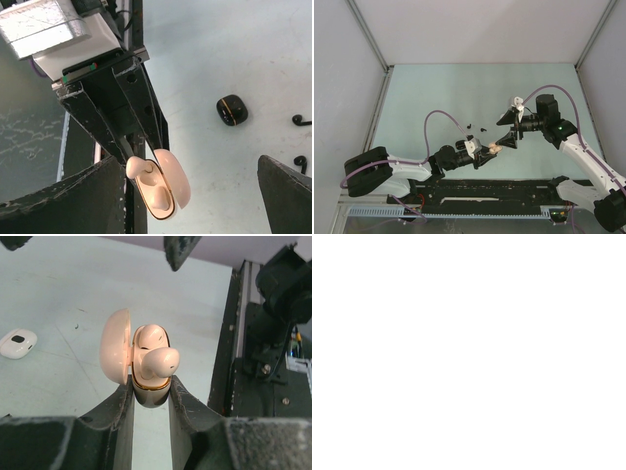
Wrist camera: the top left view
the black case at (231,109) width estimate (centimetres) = 4.3
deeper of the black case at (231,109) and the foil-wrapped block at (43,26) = black case
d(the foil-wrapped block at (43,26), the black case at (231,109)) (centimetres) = 30.0
